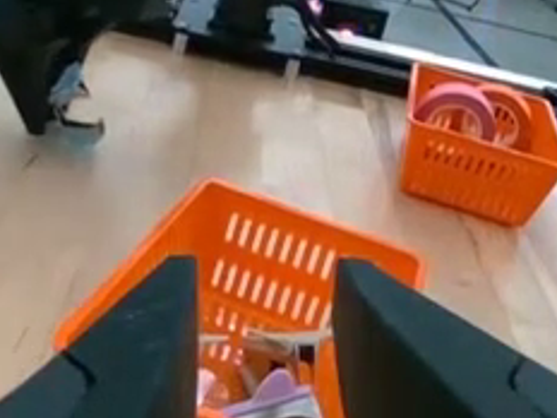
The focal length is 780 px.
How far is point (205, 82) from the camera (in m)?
0.66
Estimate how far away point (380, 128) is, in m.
0.66
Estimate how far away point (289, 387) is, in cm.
31.0
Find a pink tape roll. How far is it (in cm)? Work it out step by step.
Pixel: (452, 106)
Edges: (423, 97), (492, 117)
Span in pixels = √((492 - 423)² + (117 - 97)²) = 72 px
Actual span ≈ 5.4 cm
Depth = focal length × actual span / span in pixels = 780 × 5.4 / 72 = 58.5 cm
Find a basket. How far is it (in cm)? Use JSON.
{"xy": [488, 178], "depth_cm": 52.2}
